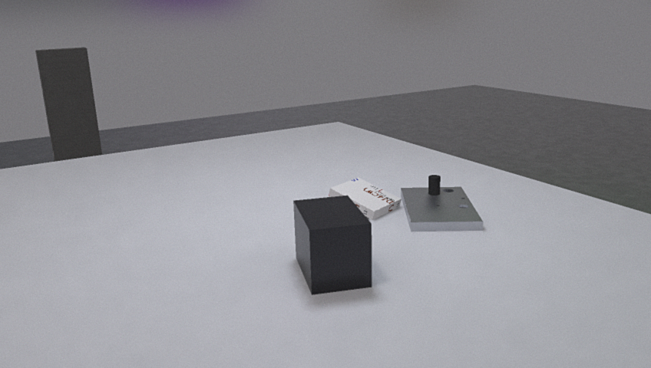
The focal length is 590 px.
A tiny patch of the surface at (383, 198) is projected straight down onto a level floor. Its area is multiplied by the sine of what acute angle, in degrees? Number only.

76

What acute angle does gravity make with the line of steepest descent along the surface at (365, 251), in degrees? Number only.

0

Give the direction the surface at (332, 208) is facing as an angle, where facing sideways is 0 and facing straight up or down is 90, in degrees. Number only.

90

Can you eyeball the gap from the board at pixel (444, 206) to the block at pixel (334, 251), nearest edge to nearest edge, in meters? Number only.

0.11

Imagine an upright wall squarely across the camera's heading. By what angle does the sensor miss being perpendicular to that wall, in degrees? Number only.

73

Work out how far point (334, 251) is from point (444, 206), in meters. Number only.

0.29

